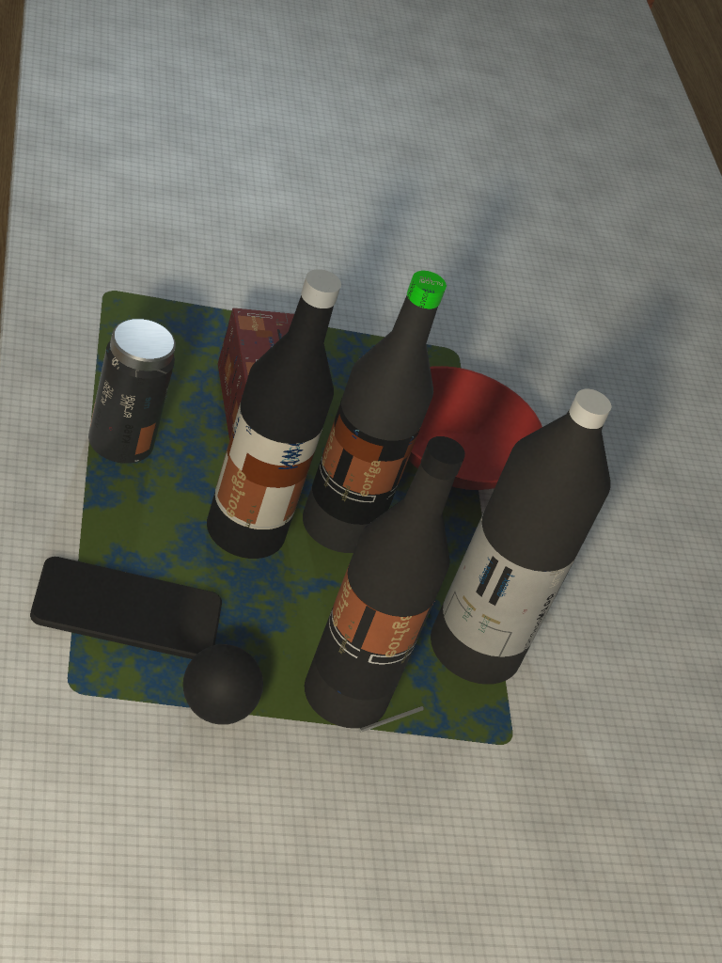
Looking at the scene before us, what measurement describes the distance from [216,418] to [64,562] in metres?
0.266

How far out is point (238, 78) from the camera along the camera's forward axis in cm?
214.6

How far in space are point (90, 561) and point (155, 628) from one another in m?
0.096

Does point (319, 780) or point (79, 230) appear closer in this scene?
point (319, 780)

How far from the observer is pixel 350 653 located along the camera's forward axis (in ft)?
4.562

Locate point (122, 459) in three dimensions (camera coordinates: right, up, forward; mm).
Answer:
(-225, 21, 1594)

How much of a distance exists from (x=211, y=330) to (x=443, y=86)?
26.33 inches

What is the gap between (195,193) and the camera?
1.946m

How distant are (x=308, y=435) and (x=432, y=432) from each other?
12.21 inches

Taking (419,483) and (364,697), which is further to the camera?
(364,697)

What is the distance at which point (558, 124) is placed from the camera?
7.467 feet

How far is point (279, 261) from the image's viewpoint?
189.6 centimetres

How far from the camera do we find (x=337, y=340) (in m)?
1.822

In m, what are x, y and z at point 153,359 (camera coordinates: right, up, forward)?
(-0.187, 0.110, 1.517)

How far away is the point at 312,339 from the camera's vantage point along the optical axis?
4.624ft

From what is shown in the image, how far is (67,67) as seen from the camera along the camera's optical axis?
206.2 centimetres
